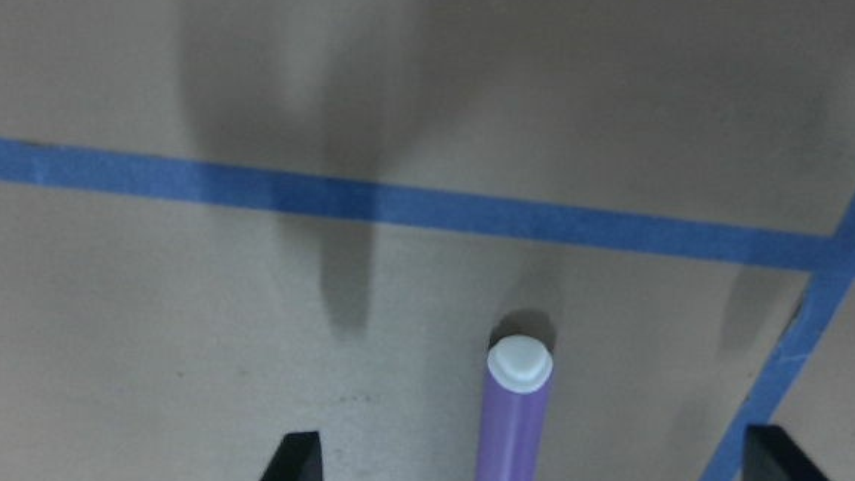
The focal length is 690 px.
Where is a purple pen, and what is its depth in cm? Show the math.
Location: (518, 362)
Edges: (480, 440), (537, 446)
Apparent size = sqrt((537 - 480)^2 + (446 - 440)^2) = 57 px
Real size: about 1.5 cm
Depth = focal length * real size / apparent size = 690 * 1.5 / 57 = 18.2 cm
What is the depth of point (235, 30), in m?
0.133
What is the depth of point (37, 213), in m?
0.154
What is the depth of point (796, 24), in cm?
13.5
